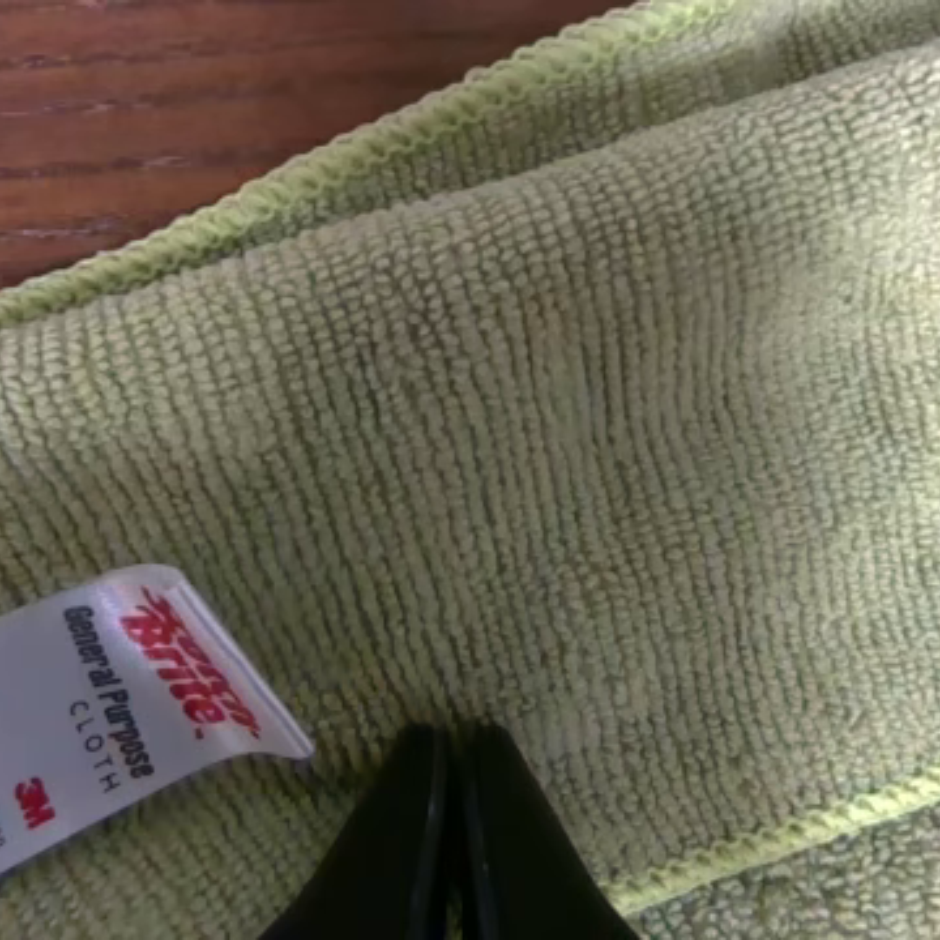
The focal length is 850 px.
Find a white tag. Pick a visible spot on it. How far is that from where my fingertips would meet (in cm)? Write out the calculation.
Where the fingertips would meet: pixel (440, 772), depth ≈ 9.5 cm
White tag: pixel (37, 719), depth ≈ 8.3 cm
Forward = object depth − fingertip depth = 8.3 − 9.5 = -1.2 cm
Right of the fingertips ≈ -3.9 cm
Down from the fingertips ≈ -0.9 cm
Distance = √(forward² + right² + down²) = √((-1.2)² + (-3.9)² + (-0.9)²) = 4.2 cm
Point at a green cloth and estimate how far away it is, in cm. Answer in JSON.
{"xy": [677, 419], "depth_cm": 9.0}
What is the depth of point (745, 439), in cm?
9.1
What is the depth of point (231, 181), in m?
0.10
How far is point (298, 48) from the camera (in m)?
0.10
